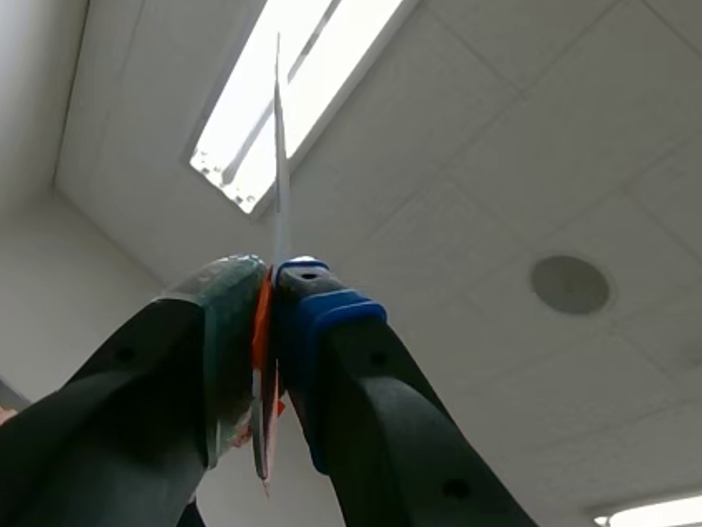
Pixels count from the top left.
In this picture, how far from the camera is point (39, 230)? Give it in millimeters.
It's about 2438 millimeters away.
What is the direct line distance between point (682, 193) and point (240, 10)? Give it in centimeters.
About 104.2 centimeters apart.
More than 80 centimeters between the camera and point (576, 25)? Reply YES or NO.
YES
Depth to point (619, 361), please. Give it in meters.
Somewhere near 1.636 meters.
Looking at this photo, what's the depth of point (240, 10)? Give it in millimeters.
Maybe 1514 millimeters.
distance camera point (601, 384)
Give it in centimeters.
About 172.1 centimeters.
